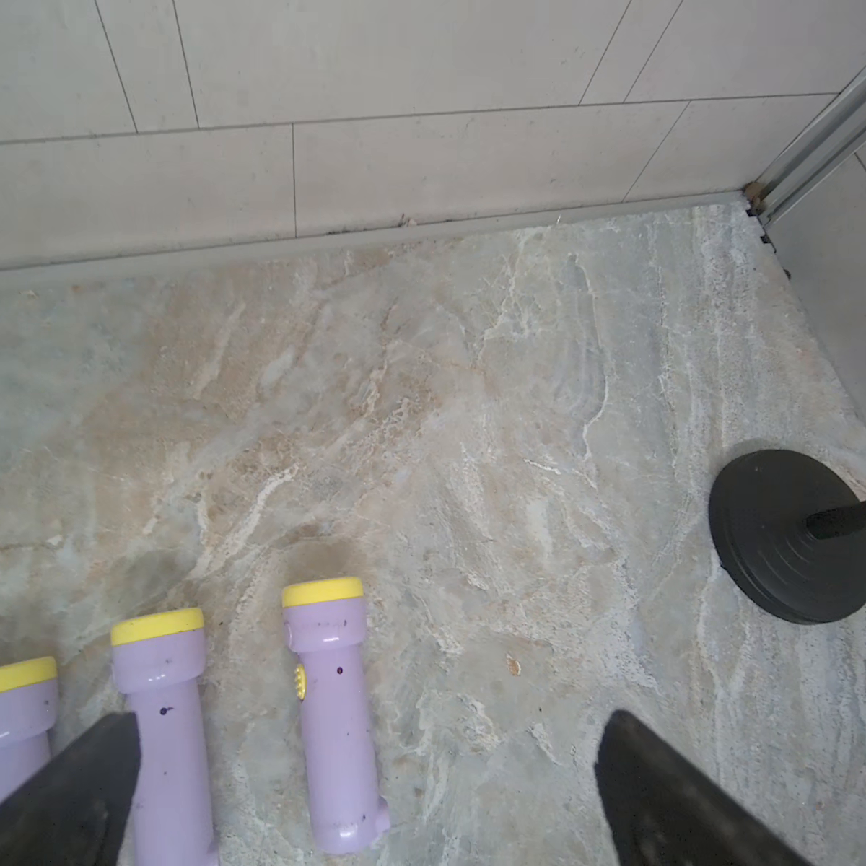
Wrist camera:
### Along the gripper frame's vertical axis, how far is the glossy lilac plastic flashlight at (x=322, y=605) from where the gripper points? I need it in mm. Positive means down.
92

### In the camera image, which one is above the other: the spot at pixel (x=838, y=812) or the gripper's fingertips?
the gripper's fingertips

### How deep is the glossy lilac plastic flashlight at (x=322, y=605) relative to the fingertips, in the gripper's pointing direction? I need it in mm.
130

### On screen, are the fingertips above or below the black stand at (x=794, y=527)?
below

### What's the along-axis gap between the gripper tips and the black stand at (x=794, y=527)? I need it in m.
0.210

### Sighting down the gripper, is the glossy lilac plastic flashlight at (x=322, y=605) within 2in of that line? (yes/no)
no

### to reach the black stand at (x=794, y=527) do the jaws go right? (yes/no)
yes

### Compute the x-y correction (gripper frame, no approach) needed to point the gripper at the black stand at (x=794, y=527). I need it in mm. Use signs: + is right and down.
291, 102

